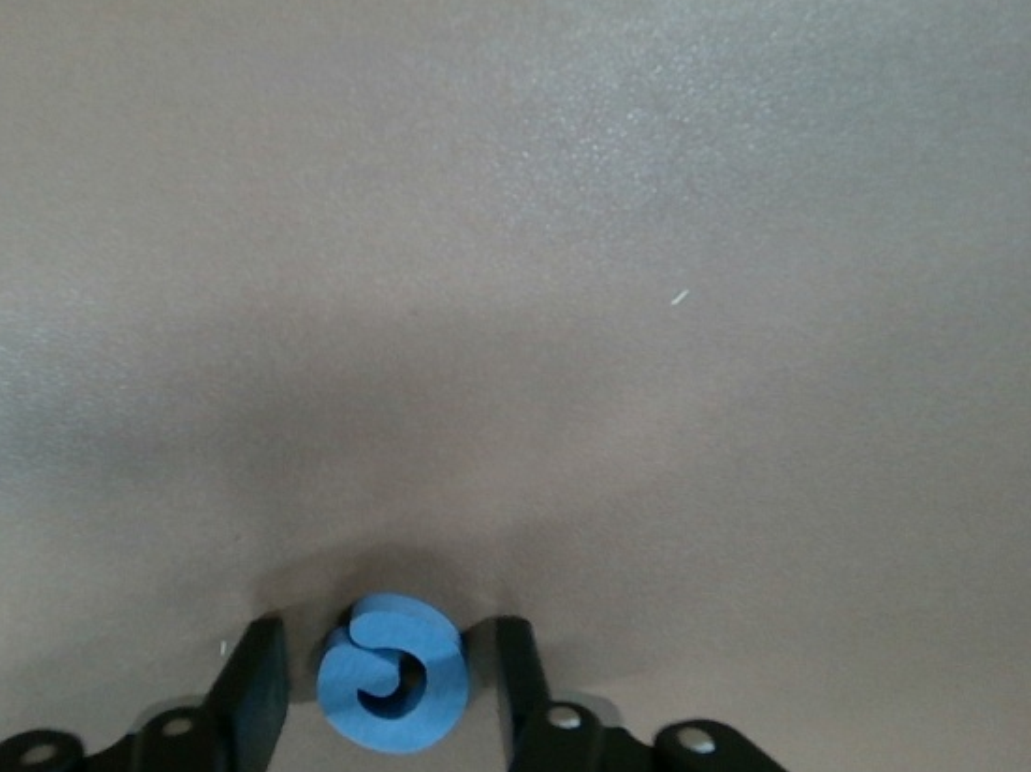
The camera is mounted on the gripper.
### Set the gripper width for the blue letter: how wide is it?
About 0.031 meters.

